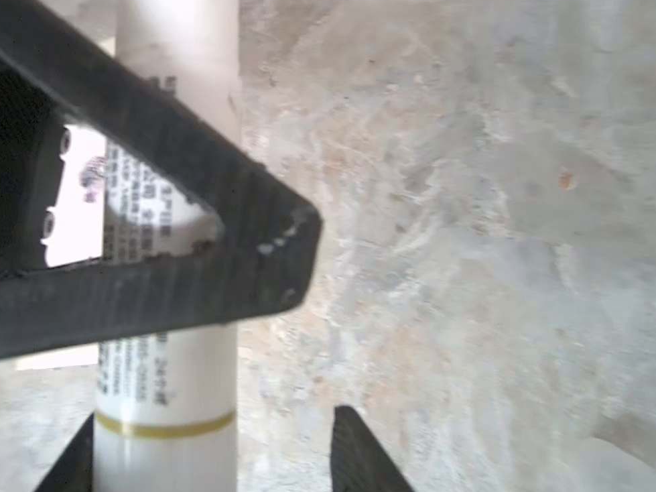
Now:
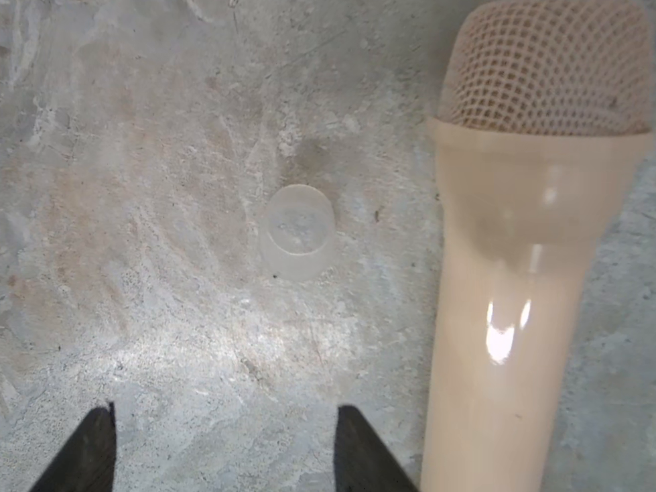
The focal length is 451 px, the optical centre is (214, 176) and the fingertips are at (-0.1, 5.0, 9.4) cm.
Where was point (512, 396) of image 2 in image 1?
out of view
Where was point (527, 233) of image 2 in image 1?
out of view
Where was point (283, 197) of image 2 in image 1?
[593, 445]
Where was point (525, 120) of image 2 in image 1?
out of view
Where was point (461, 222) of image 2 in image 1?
out of view
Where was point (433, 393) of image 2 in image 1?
out of view
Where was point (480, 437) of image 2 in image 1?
out of view
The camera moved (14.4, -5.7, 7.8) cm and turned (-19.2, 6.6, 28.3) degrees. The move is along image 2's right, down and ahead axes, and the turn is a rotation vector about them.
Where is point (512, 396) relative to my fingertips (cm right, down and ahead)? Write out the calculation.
Match in image 1: out of view, so can't triangulate
Depth ~ 12.6 cm
Right of the camera ~ 8.4 cm
Down from the camera ~ 5.7 cm
From the fingertips = (right, down, depth) - fingertips = (8.4, 5.7, 12.6) - (-0.1, 5.0, 9.4) = (8.5, 0.7, 3.2) cm
Would the fingertips close on that exact spot? no
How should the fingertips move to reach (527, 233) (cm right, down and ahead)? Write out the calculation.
Match in image 1: out of view, so can't triangulate
Depth ~ 11.2 cm
Right of the camera = (x - centre x) * depth / focal length = (527 - 214) * 11.2 / 451 = 7.8 cm
Down from the camera = (y - centre y) * depth / focal length = (233 - 176) * 11.2 / 451 = 1.4 cm
From the fingertips = (right, down, depth) - fingertips = (7.8, 1.4, 11.2) - (-0.1, 5.0, 9.4) = (7.9, -3.6, 1.8) cm
Would the fingertips close on that exact spot? no
